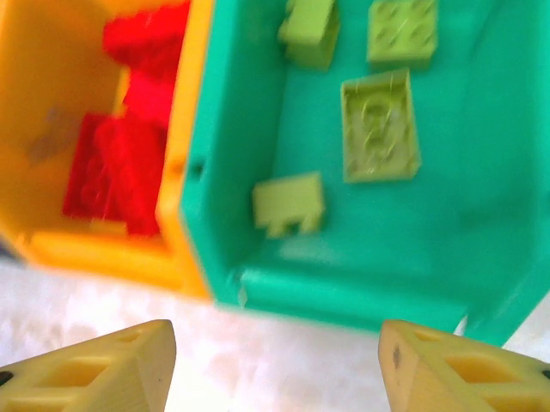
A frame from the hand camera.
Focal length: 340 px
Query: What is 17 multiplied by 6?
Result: 17 multiplied by 6 is 102.
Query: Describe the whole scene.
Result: Two open plastic bins sit side by side on a pale surface, seen from above in a somewhat blurry photo. The orange bin on the left holds red bricks, and the green bin on the right holds a few lime-green bricks. Two yellowish gripper fingers reach in from the bottom edge.
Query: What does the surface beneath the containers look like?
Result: Pale and whitish, slightly mottled
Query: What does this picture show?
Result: It shows toy bricks sorted by colour into an orange bin and a green bin, with a gripper's fingers in the foreground.
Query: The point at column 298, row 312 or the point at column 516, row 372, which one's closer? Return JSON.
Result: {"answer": "point at column 516, row 372"}
